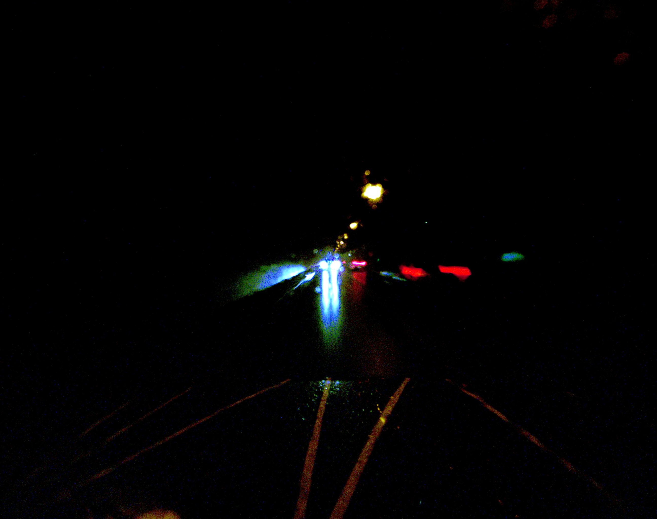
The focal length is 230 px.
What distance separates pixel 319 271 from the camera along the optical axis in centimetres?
3324

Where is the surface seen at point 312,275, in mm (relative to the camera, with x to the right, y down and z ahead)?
(-1831, 1445, 24819)

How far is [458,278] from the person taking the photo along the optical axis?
20.4 ft

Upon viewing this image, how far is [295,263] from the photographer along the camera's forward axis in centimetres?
2198

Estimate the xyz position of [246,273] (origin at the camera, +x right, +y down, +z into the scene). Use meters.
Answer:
(-3.36, 0.47, 9.28)

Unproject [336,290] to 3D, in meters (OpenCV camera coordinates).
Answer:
(0.35, 1.48, 12.08)

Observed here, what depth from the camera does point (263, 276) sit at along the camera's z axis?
11.5m

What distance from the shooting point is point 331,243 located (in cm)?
5202

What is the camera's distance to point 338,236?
34.7 metres

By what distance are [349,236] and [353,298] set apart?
27.4 metres

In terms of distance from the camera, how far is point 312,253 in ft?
137

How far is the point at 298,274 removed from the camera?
2285 cm

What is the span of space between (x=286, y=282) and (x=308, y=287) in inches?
81.7

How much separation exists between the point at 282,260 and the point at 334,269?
21703mm

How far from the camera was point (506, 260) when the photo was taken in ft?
30.0
